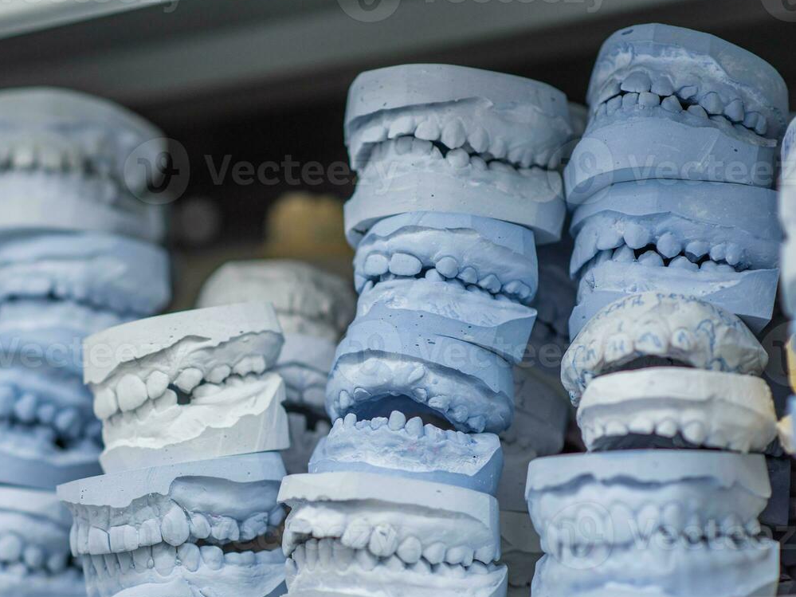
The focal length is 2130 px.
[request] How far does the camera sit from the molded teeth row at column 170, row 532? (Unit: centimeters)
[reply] 65.6 centimeters
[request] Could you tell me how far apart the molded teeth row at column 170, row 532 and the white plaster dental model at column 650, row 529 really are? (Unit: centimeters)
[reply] 14.8 centimeters
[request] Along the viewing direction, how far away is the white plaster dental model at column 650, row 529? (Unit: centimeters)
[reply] 59.5 centimeters
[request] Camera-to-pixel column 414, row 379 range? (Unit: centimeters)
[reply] 64.1 centimeters
